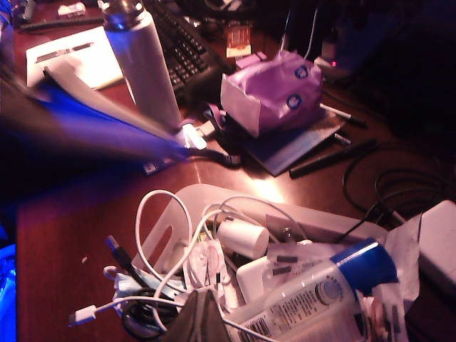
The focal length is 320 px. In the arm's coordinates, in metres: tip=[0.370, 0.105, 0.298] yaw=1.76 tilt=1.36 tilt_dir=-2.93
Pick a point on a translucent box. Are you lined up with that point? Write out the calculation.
Translucent box: pixel (170, 214)
Going straight down, the gripper lands: below the image
Error right in the image ≈ -0.076 m
Error up in the image ≈ 0.168 m
Image right, in the arm's axes = (cos(yaw), sin(yaw)) = (cos(1.76), sin(1.76)) = (-0.188, 0.982)
Image up, in the arm's axes = (-sin(yaw), cos(yaw)) = (-0.982, -0.188)
Move = error right × image right + error up × image up = -0.076 × (-0.188, 0.982) + 0.168 × (-0.982, -0.188) = (-0.151, -0.106) m
New position = tip + move = (0.370, 0.105) + (-0.151, -0.106) = (0.219, -0.001) m
Length of the move = √((-0.151)² + (-0.106)²) = 0.184 m
Lined up (within 0.02 m)? 0.184 ≥ 0.02, so no
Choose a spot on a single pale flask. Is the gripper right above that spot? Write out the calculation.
Single pale flask: pixel (146, 65)
Going straight down, the gripper lands: below the image
Error right in the image ≈ -0.128 m
Error up in the image ≈ 0.383 m
Image right, in the arm's axes = (cos(yaw), sin(yaw)) = (cos(1.76), sin(1.76)) = (-0.188, 0.982)
Image up, in the arm's axes = (-sin(yaw), cos(yaw)) = (-0.982, -0.188)
Move = error right × image right + error up × image up = -0.128 × (-0.188, 0.982) + 0.383 × (-0.982, -0.188) = (-0.352, -0.198) m
New position = tip + move = (0.370, 0.105) + (-0.352, -0.198) = (0.018, -0.093) m
Length of the move = √((-0.352)² + (-0.198)²) = 0.404 m
Lined up (within 0.02 m)? 0.404 ≥ 0.02, so no
